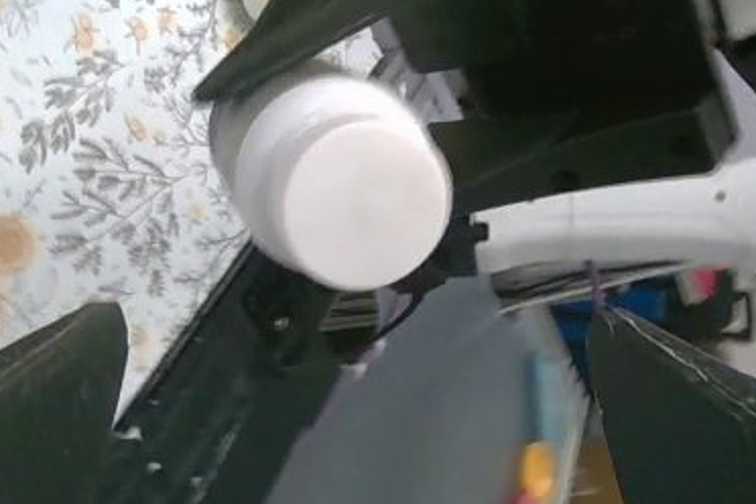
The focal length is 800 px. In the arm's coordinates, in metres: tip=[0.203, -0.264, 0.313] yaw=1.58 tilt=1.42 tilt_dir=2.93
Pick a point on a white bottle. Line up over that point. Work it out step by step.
White bottle: at (336, 177)
Where the gripper would land: left of the picture
Offset right in the picture ≈ 0.004 m
Offset up in the picture ≈ 0.035 m
Picture right, in the arm's axes = (cos(yaw), sin(yaw)) = (cos(1.58), sin(1.58)) = (-0.009, 1.000)
Picture up, in the arm's axes = (-sin(yaw), cos(yaw)) = (-1.000, -0.009)
Move = offset right × picture right + offset up × picture up = 0.004 × (-0.009, 1.000) + 0.035 × (-1.000, -0.009) = (-0.035, 0.004) m
New position = tip + move = (0.203, -0.264) + (-0.035, 0.004) = (0.168, -0.260) m
Distance to move = √((-0.035)² + 0.004²) = 0.035 m
Lined up before moving (within 0.02 m)? 0.035 ≥ 0.02, so no
